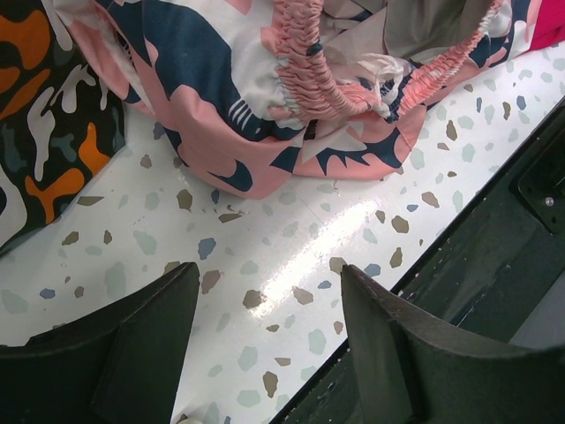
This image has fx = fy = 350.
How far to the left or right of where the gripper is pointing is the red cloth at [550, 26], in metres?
Right 0.285 metres
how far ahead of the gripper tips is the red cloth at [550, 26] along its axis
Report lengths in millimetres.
Around 303 millimetres
